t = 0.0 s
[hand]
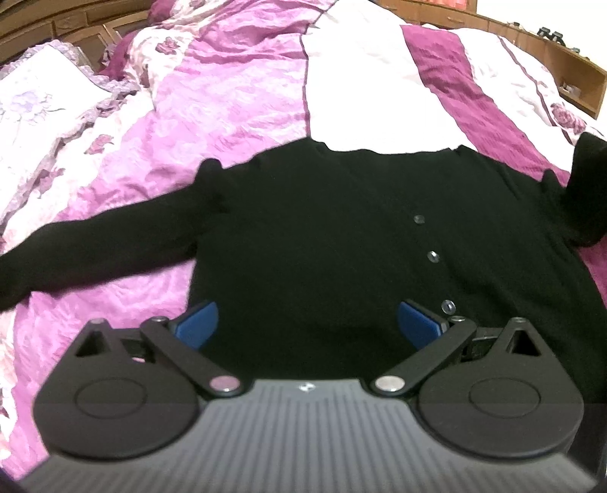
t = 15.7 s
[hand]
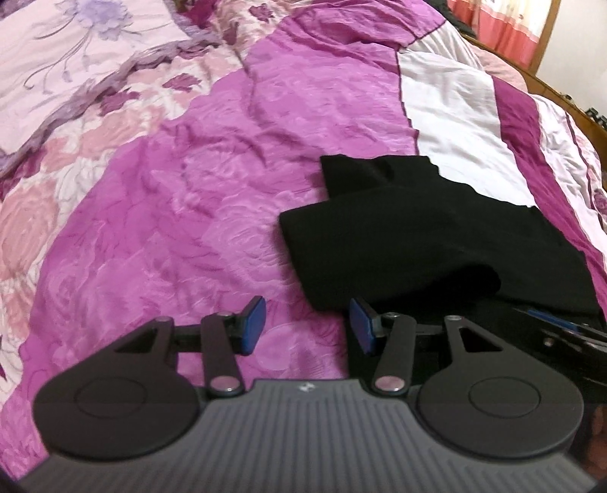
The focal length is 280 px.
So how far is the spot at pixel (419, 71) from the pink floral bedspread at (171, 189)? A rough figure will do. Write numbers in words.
seven hundred sixty-seven millimetres
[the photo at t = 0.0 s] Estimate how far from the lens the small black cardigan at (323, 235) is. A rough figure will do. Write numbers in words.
two hundred seventy-two millimetres
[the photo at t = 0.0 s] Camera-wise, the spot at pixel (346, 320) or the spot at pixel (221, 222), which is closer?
the spot at pixel (346, 320)
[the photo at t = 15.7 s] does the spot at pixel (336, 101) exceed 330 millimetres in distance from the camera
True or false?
true
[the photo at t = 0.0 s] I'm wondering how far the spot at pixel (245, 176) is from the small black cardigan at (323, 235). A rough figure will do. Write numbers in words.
one hundred forty millimetres
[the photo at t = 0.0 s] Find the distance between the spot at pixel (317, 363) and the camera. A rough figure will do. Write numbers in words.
one hundred ninety-two millimetres
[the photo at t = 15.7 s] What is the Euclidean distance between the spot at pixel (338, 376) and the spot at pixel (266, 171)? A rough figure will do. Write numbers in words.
two hundred twenty-eight millimetres
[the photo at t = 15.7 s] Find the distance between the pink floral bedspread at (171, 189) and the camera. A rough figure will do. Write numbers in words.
two hundred fifty-five millimetres
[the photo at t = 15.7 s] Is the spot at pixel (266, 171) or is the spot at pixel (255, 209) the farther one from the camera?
the spot at pixel (266, 171)
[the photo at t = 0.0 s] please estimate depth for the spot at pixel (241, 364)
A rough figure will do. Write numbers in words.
one hundred eighty-nine millimetres
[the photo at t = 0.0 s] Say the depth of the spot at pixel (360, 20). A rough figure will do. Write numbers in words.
seven hundred sixty-nine millimetres
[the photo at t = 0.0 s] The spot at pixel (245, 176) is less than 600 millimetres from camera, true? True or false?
true
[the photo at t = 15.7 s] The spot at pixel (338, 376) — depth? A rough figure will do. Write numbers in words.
one hundred seventy-four millimetres
